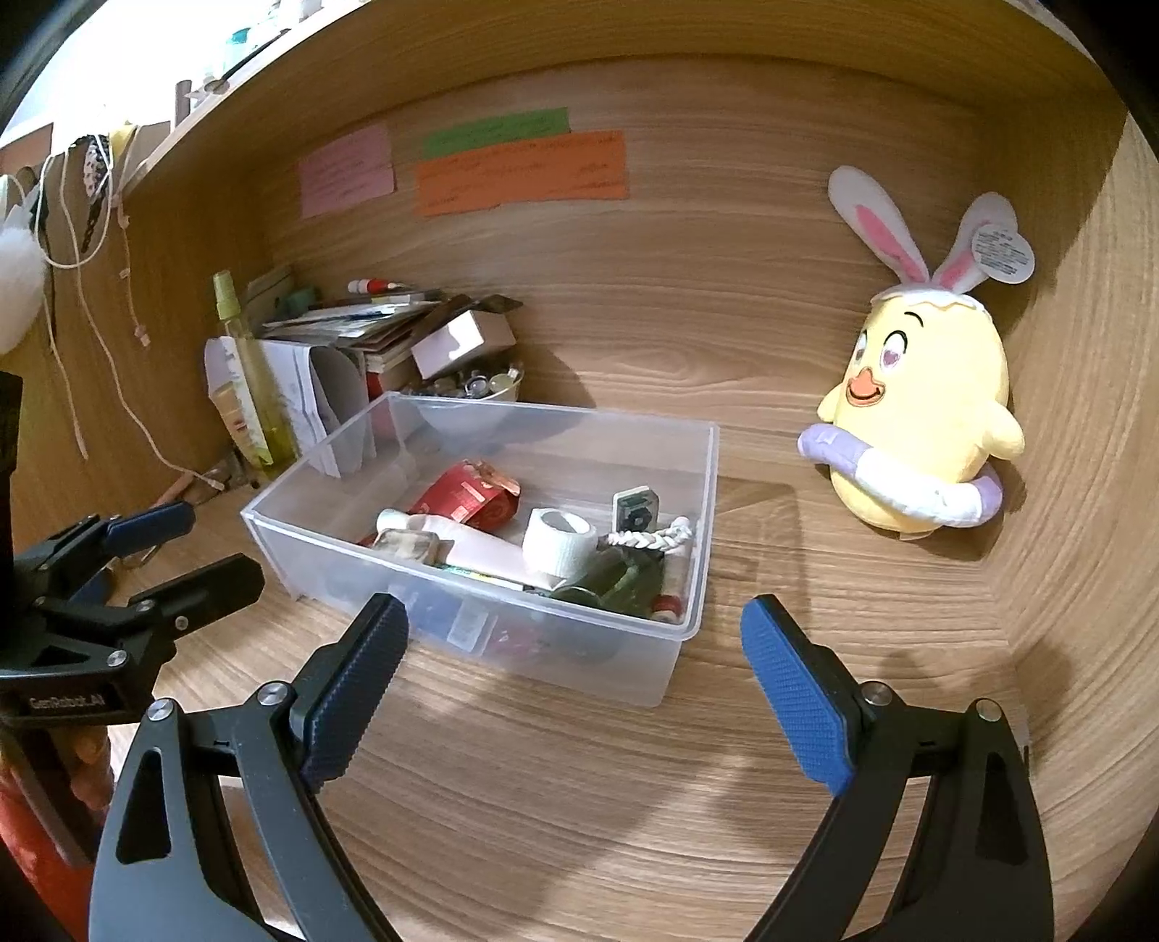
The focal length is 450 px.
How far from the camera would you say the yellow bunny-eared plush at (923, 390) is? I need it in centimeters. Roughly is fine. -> 20 centimeters
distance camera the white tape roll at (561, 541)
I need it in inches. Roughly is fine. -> 9 inches
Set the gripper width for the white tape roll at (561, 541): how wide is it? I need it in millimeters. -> 38 millimeters
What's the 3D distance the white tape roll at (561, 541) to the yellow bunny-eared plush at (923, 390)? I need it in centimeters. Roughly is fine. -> 23 centimeters
